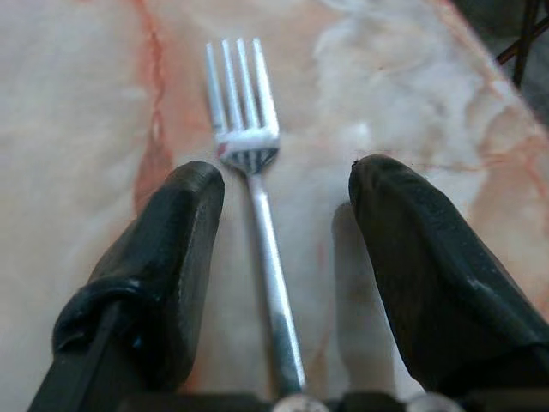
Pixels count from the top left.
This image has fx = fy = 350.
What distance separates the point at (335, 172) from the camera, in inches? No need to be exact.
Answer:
5 in
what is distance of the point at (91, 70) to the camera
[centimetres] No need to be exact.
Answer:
14 cm
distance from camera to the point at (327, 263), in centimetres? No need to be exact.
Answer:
10 cm
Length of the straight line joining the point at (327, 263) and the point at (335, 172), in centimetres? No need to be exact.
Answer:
3 cm
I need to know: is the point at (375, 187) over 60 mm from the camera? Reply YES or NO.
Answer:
YES
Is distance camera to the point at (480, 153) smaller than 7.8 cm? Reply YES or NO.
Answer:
NO
